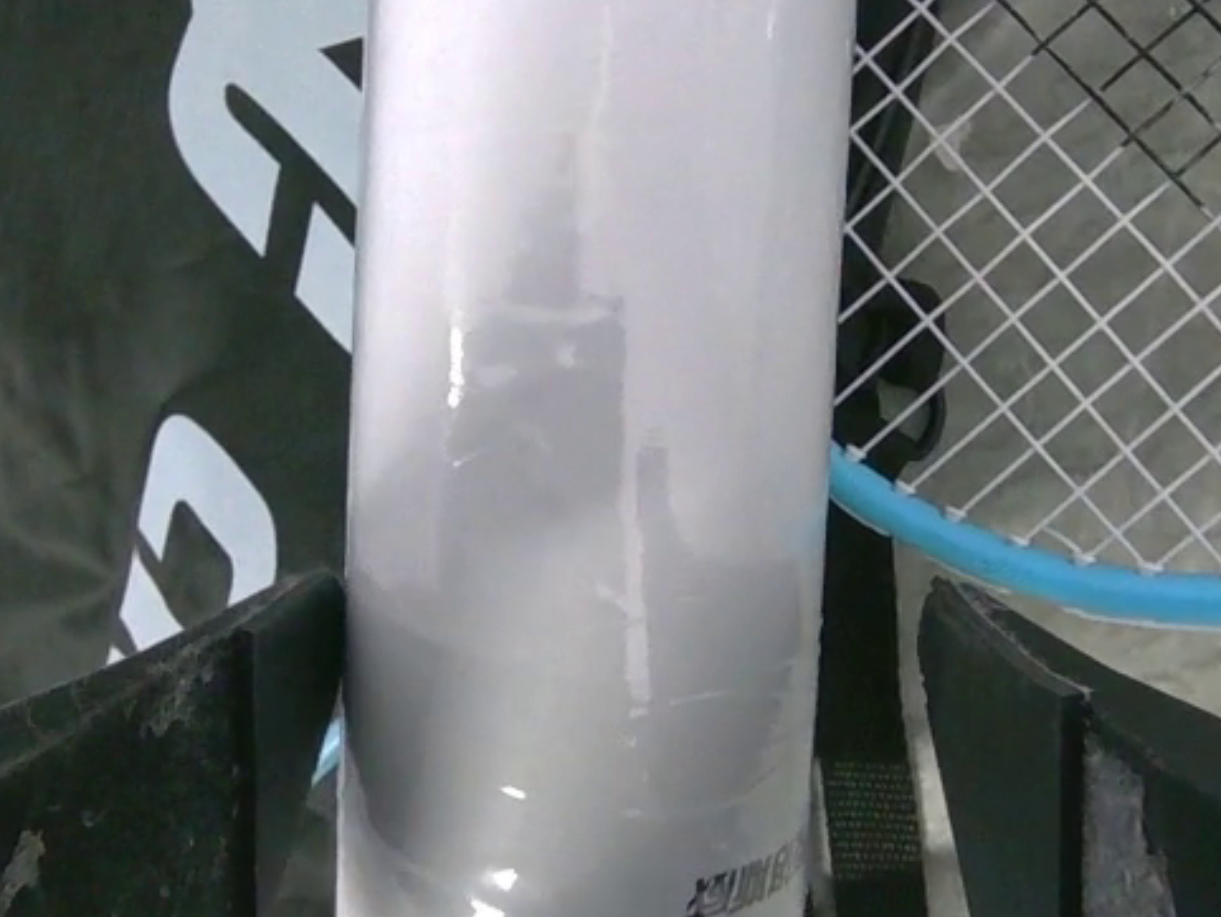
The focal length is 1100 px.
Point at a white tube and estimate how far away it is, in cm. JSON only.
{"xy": [611, 18], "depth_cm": 11.1}
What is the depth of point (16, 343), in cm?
25.8
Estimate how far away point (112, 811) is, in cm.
8.8
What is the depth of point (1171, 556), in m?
0.188
